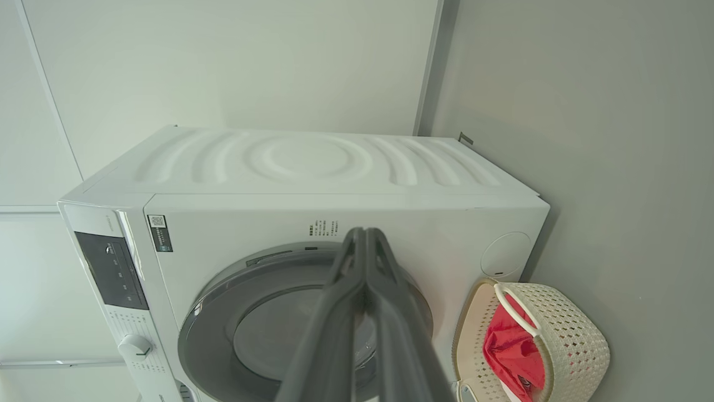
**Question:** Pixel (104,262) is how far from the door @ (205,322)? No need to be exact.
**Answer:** 19 cm

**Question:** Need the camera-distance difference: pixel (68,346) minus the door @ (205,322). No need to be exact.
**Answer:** 67 cm

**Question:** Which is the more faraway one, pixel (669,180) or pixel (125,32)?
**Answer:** pixel (125,32)

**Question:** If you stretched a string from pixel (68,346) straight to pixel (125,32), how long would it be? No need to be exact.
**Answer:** 124 cm

